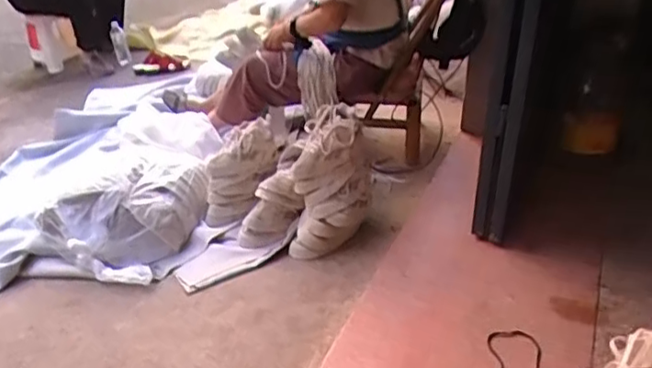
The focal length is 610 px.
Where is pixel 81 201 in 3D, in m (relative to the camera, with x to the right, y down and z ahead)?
(-0.641, 0.045, 1.588)

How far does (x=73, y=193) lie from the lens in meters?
1.60

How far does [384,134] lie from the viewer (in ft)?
7.04

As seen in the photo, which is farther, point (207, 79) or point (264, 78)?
point (207, 79)

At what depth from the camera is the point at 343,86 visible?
1.97 meters

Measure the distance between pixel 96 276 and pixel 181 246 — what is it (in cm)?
22.7

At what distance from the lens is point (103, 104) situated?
2.73 metres

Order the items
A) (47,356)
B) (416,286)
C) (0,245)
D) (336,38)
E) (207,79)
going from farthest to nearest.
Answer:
(207,79), (336,38), (0,245), (416,286), (47,356)

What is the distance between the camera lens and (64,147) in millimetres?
2325

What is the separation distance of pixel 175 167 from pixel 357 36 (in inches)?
26.95

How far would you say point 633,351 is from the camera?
84.7 centimetres

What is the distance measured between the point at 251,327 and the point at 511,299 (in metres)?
0.62

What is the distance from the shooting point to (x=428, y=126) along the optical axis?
7.537 ft

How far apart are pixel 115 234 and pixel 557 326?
111.3 cm

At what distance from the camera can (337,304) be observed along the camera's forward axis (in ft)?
4.86

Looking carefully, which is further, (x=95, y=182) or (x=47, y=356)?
(x=95, y=182)

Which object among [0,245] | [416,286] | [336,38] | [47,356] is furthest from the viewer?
[336,38]

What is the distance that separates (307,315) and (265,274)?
0.18 metres

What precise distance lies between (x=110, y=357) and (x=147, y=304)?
0.19 meters

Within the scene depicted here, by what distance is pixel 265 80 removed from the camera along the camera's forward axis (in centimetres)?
192.9

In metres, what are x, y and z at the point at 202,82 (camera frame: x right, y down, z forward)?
(-0.542, -0.445, 2.658)

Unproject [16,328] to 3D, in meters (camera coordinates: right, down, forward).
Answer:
(-0.712, 0.332, 1.391)

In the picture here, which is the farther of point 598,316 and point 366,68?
point 366,68
